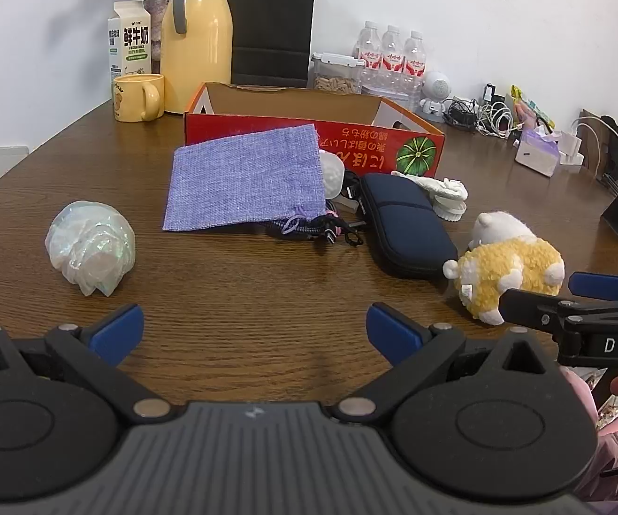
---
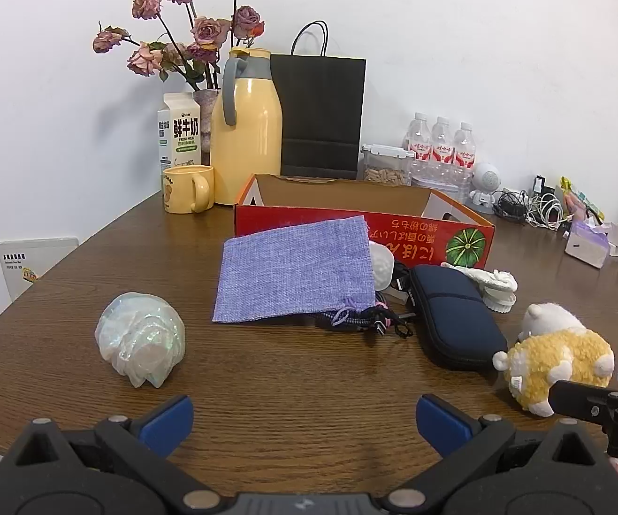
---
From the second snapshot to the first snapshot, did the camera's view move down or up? Down
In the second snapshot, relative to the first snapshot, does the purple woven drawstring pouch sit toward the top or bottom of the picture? Bottom
